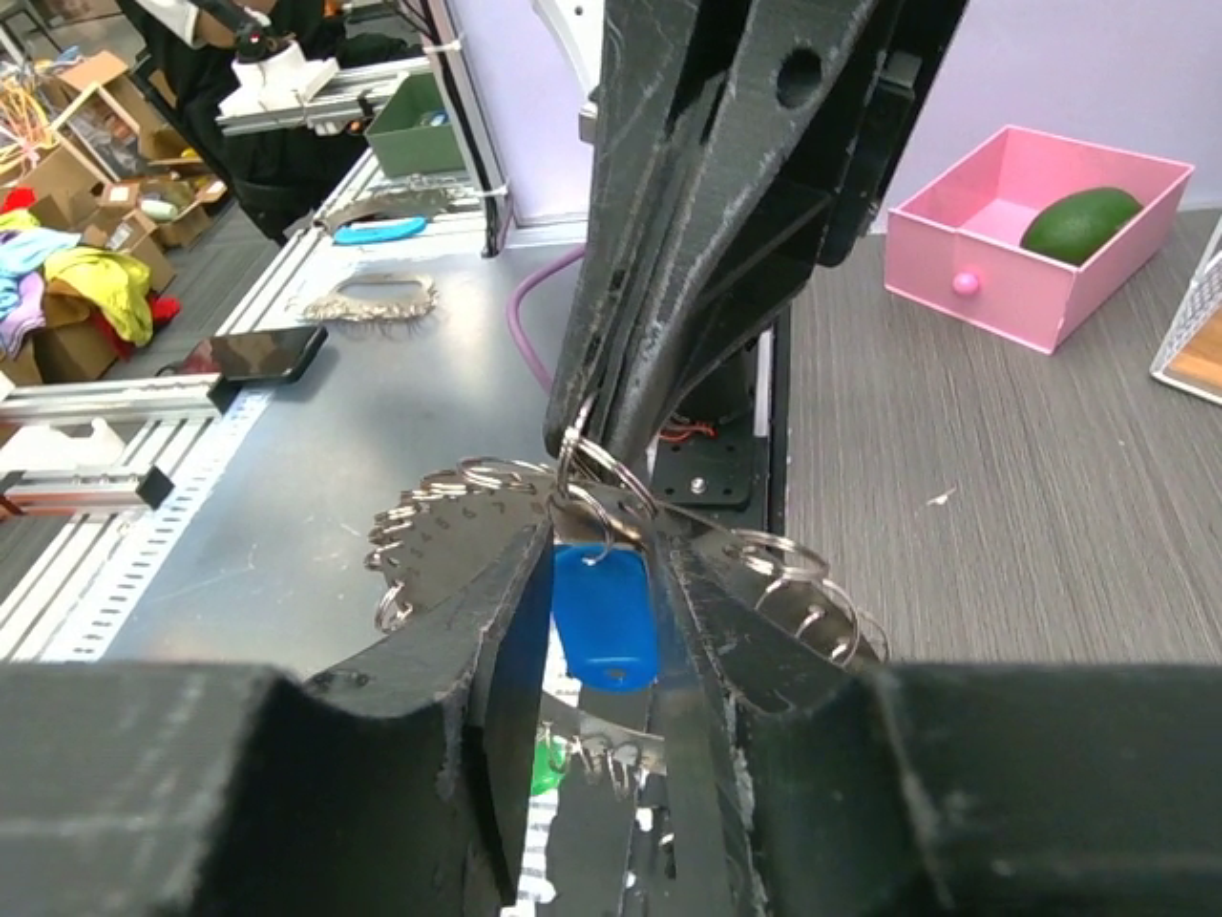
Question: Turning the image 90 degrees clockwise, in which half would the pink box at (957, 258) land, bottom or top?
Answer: bottom

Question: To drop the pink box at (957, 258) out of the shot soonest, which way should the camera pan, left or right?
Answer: left

